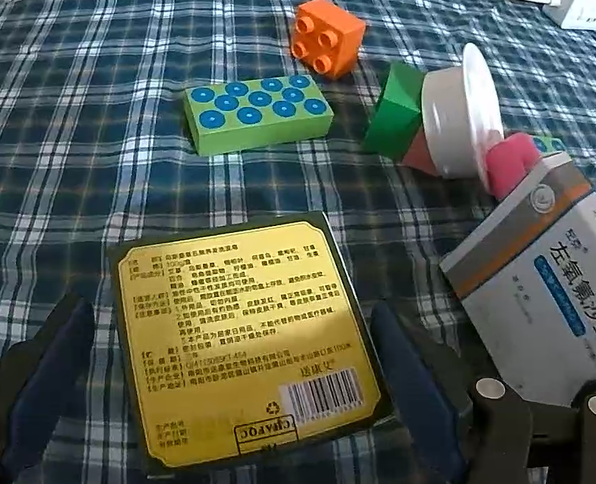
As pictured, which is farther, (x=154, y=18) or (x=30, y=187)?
(x=154, y=18)

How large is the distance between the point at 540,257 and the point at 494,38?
24.2 centimetres

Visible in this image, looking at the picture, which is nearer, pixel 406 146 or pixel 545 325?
pixel 545 325

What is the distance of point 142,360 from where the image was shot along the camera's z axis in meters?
0.100

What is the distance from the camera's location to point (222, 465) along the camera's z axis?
0.302 ft

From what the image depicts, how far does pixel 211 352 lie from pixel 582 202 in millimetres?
111

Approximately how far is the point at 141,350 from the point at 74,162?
0.338 feet

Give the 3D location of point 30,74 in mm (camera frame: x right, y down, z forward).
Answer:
(-141, -87, 183)

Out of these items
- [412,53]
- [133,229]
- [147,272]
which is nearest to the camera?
[147,272]

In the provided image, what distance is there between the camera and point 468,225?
18.1 centimetres

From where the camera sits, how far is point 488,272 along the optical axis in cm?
14.0

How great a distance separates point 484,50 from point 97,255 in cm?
28.3

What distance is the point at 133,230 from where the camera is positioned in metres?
0.150

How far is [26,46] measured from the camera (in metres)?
0.194

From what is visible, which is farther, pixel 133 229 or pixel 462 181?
pixel 462 181

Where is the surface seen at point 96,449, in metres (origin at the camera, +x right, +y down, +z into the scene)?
(-0.059, 0.067, 0.111)

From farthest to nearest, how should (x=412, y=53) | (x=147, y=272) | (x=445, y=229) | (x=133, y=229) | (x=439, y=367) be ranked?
1. (x=412, y=53)
2. (x=445, y=229)
3. (x=133, y=229)
4. (x=147, y=272)
5. (x=439, y=367)

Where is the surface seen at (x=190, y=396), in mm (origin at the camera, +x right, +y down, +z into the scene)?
(-25, 38, 98)

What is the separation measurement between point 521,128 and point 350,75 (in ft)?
0.364

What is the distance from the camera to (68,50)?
196mm

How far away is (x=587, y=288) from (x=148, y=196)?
15.7 centimetres

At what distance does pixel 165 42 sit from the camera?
8.27 inches

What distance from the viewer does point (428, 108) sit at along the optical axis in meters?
0.158
